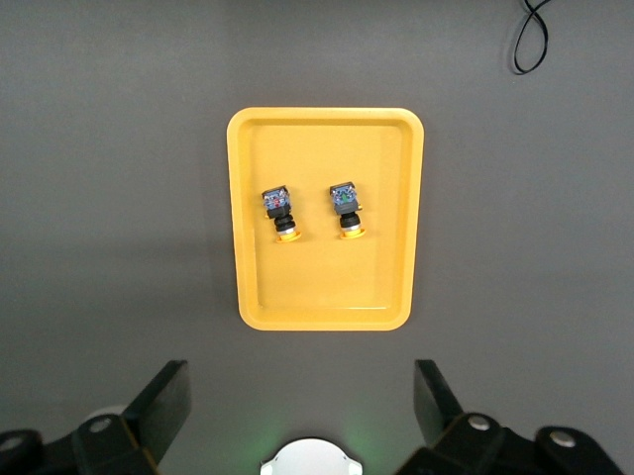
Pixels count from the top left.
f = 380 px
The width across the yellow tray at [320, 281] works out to 26 cm.
